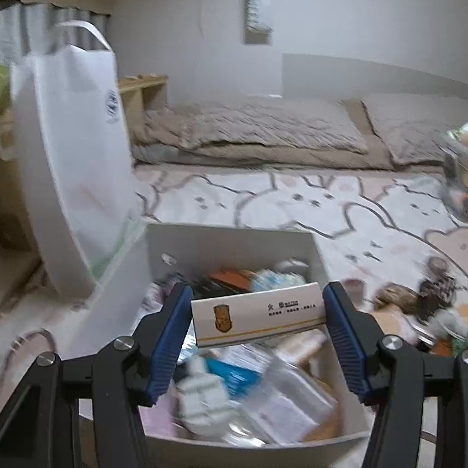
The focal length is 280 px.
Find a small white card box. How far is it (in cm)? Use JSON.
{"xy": [258, 317], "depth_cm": 10.4}
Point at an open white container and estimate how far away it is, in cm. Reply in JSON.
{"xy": [231, 242], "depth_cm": 42.3}
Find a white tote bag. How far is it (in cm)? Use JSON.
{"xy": [76, 160], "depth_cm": 32.9}
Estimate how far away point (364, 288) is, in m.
0.416
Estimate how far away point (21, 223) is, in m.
0.413
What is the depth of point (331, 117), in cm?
103.7
